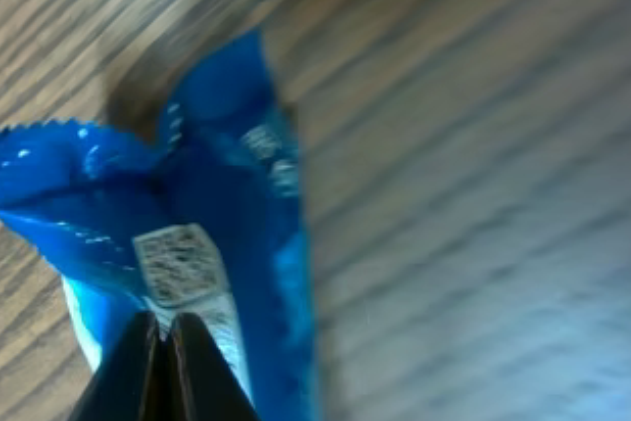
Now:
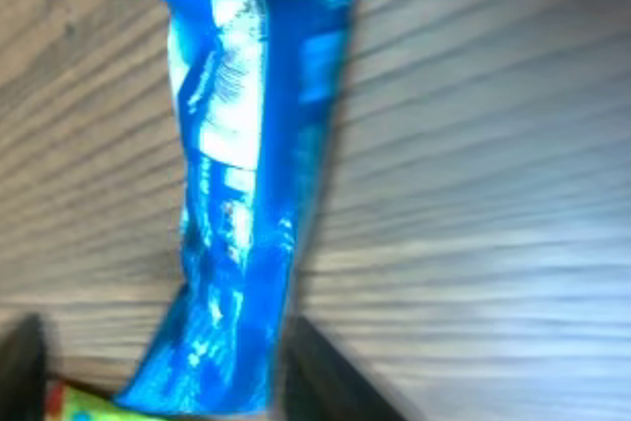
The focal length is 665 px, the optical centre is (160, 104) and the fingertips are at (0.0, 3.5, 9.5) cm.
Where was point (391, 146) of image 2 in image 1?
[406, 381]
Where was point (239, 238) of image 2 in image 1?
out of view
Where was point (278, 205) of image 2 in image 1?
out of view
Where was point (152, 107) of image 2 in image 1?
[75, 383]
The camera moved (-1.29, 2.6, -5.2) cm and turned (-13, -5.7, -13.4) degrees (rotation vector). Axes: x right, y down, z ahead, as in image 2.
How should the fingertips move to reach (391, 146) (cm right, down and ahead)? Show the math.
Same point in image 1: (406, 381)
Lens distortion: small
With the camera's turn undone = (406, 381) rotated by (13, 5.7, 13.4) degrees = (410, 278)
Disparity in y = 278 − 146 = 132 px
Pixels from centre = 278 − 104 = 174 px
Depth = (focal length × move down − pixels from centre × move ahead) / disparity = (665 × 2.6 − 174 × (-5.2)) / 132 = (1729 − (-904.8)) / 132 = 2633.8 / 132 = 20.0 cm
Right of the camera = (x − centre x) × depth / focal length = (391 − 160) × 20.0 / 665 = 6.9 cm
Down from the camera = (y − centre y) × depth / focal length = (146 − 104) × 20.0 / 665 = 1.3 cm
Offset = (right, down, depth) − fingertips = (6.9, 1.3, 20.0) − (0.0, 3.5, 9.5) = (6.9, -2.2, 10.5) cm
Would closing now pinch that exact spot? no
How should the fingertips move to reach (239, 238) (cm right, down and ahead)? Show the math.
Same point in image 1: out of view, so can't triangulate
Depth ≈ 18.9 cm
Right of the camera = (x − centre x) × depth / focal length = (239 − 160) × 18.9 / 665 = 2.2 cm
Down from the camera = (y − centre y) × depth / focal length = (238 − 104) × 18.9 / 665 = 3.8 cm
Offset = (right, down, depth) − fingertips = (2.2, 3.8, 18.9) − (0.0, 3.5, 9.5) = (2.2, 0.3, 9.4) cm
Would closing now pinch that exact spot? no
